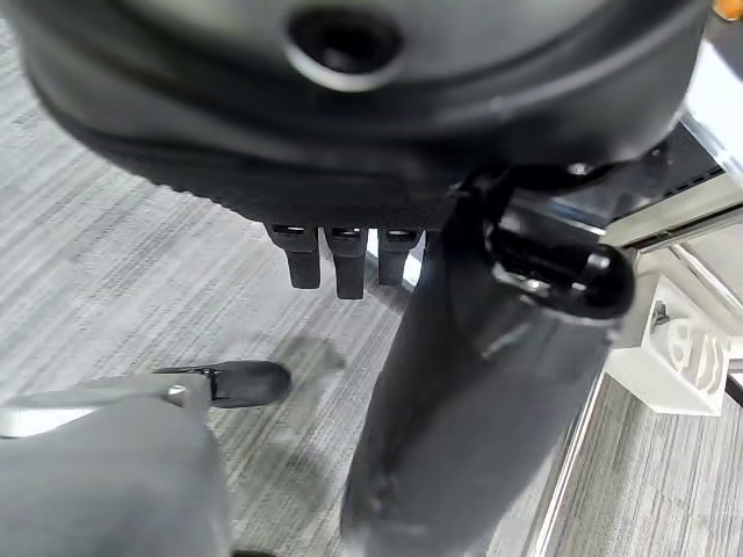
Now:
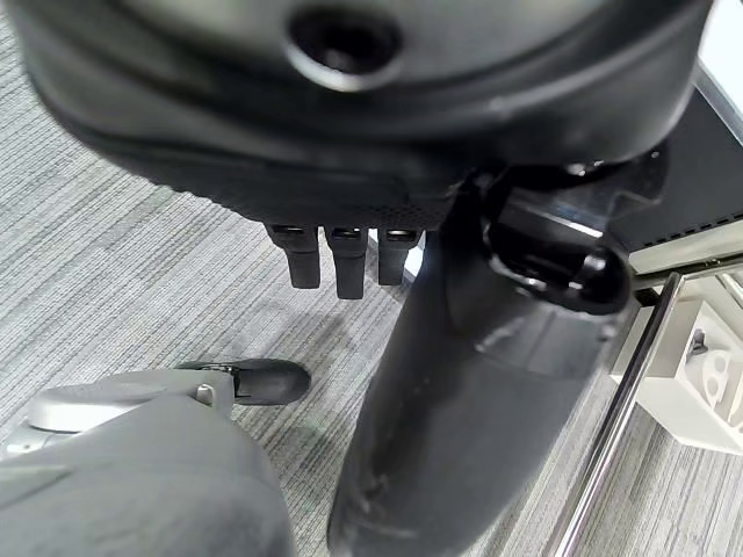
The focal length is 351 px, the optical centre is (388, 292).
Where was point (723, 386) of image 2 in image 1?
[688, 352]
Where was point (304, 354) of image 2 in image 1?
[283, 353]
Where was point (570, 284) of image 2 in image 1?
on the gripper
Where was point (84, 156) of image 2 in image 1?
[46, 169]
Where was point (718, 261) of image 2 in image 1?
[669, 233]
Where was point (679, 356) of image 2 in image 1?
[643, 328]
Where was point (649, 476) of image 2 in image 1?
[629, 446]
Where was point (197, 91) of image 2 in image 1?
on the gripper
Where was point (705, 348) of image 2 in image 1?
[667, 318]
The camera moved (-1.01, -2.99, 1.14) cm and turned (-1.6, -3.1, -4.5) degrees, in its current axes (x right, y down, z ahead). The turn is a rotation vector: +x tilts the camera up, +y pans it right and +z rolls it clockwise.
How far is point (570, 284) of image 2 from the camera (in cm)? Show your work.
In image 1: it moves with the camera, so can't triangulate
Depth ≈ 5.8 cm
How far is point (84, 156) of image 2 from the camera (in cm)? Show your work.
In image 1: (46, 169)
Lens distortion: small
Corrected for the turn = (46, 169) rotated by (1.6, 3.1, 4.5) degrees = (88, 139)
Shift in y = 139 - 156 = -17 px
Pixels from centre = 139 - 292 = -153 px
Depth = (focal length * move down - pixels from centre * move ahead) / shift = (351 * (-2.99) - (-153) * 1.14) / (-17) = (-1049.49 - (-174.42)) / (-17) = -875.07 / (-17) = 51.5 cm
